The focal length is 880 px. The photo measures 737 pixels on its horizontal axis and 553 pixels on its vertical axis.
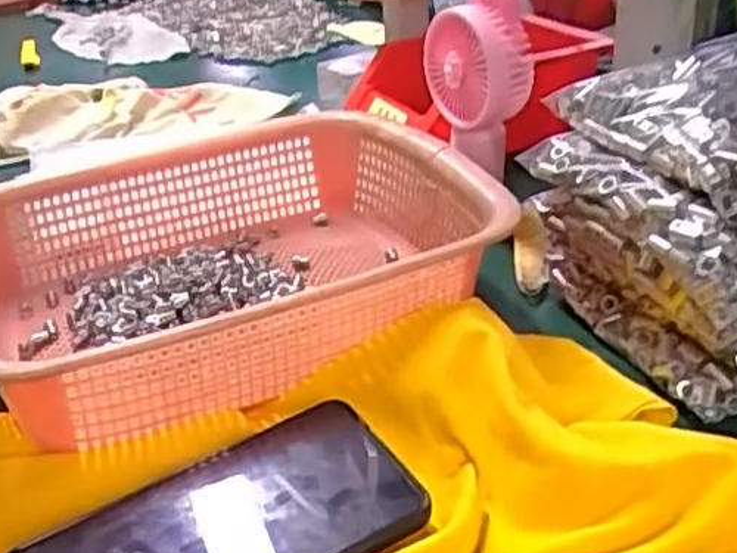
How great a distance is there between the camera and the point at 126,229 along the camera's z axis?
56.7cm

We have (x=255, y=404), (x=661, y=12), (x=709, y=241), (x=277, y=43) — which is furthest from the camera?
(x=277, y=43)

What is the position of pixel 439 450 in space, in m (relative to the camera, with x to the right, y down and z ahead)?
(0.031, 0.077, 0.398)

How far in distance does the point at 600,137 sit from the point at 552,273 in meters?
0.10

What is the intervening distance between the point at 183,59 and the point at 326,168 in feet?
1.73

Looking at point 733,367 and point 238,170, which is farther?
point 238,170

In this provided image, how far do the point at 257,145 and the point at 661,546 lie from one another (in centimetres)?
34.9

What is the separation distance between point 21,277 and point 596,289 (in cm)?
34.5

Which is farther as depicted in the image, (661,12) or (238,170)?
(238,170)

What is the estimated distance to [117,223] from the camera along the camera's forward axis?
56.1cm

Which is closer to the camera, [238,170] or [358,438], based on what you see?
[358,438]

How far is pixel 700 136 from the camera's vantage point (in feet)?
1.33

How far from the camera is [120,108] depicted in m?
0.82

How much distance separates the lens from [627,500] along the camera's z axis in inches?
14.19

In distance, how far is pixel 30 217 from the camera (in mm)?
531

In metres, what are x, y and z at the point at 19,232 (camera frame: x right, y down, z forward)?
(-0.216, -0.027, 0.533)

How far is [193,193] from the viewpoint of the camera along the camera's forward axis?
57.6cm

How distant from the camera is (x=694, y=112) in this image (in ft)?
1.36

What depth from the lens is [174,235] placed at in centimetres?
58.5

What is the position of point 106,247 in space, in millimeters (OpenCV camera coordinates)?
(-171, -19, 564)

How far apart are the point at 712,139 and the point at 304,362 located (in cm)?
21.1

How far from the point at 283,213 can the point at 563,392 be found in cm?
24.4

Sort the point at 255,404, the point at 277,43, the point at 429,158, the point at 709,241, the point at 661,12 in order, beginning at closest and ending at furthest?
the point at 709,241
the point at 255,404
the point at 661,12
the point at 429,158
the point at 277,43
